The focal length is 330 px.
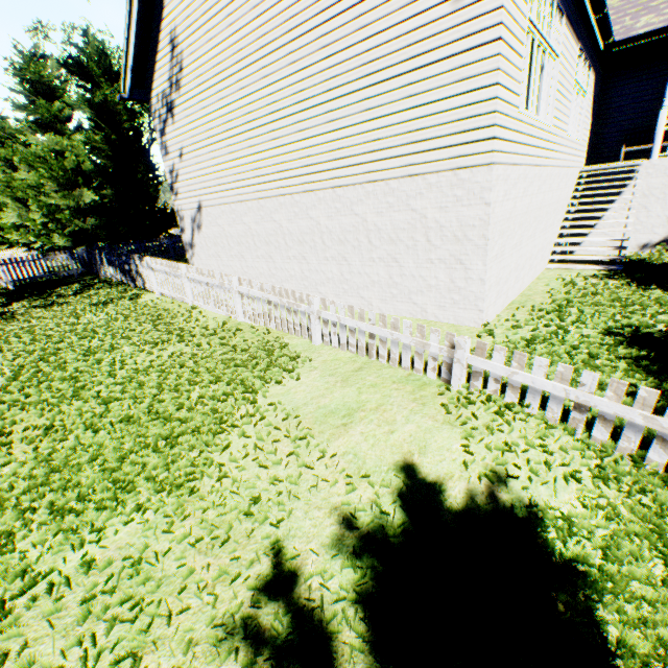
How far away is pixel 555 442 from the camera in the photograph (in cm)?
334

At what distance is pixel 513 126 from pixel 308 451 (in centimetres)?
593

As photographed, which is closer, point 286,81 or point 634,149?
point 286,81

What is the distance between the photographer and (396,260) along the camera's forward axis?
260 inches

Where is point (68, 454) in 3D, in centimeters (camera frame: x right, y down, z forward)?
(-292, 133, 368)

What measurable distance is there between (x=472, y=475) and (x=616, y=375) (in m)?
2.64

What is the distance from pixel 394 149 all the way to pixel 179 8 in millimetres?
7018

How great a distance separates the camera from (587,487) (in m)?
2.99

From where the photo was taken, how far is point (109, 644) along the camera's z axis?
2.10 m

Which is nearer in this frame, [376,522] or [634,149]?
[376,522]

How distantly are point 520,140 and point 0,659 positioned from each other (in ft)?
27.8

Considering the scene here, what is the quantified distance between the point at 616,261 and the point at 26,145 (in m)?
38.1

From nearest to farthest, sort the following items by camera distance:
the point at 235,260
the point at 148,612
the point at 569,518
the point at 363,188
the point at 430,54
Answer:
the point at 148,612 → the point at 569,518 → the point at 430,54 → the point at 363,188 → the point at 235,260

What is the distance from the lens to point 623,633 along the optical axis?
2.06m

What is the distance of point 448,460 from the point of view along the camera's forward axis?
3219mm

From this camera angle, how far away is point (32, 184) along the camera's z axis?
1033 inches

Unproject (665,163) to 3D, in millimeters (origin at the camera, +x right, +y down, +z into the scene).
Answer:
(10495, -5405, 10578)

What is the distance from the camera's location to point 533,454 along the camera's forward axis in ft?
10.6

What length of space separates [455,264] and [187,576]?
18.3 ft

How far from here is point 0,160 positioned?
92.7 feet

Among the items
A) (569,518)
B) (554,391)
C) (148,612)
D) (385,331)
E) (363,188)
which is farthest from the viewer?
(363,188)

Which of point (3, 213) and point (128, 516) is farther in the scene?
point (3, 213)

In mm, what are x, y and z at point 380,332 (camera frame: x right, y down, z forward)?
(669, -23, 4809)
